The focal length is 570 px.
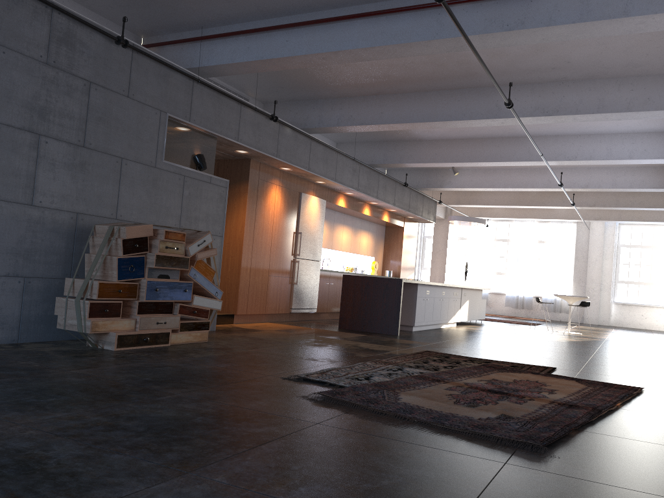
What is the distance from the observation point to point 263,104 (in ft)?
34.6

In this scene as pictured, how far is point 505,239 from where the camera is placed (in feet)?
74.6

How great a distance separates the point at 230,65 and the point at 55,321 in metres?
3.74

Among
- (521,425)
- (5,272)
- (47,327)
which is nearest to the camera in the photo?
(521,425)

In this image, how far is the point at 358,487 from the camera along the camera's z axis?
2.41 meters

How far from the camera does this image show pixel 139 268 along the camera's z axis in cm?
593

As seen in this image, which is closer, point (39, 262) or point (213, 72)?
point (39, 262)

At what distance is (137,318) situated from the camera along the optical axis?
19.3 feet

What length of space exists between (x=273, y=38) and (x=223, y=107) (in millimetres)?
1424

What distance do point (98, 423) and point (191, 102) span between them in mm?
5324

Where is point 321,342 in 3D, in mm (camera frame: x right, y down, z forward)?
(-462, 1088, 7703)

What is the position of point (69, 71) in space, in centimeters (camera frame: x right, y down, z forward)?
(-292, -193, 583)

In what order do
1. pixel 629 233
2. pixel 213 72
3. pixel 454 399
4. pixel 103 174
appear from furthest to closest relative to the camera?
pixel 629 233, pixel 213 72, pixel 103 174, pixel 454 399

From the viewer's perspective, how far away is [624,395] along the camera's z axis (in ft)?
17.0

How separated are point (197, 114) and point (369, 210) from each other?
21.8 ft

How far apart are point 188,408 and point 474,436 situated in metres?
1.73

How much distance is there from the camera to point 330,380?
4.75m

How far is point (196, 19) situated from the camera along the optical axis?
720 cm

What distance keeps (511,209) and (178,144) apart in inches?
577

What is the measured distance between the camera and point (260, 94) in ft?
32.8

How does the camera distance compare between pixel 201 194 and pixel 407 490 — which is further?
pixel 201 194

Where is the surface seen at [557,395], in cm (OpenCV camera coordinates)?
(171, 114, 489)

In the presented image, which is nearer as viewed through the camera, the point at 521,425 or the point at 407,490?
the point at 407,490
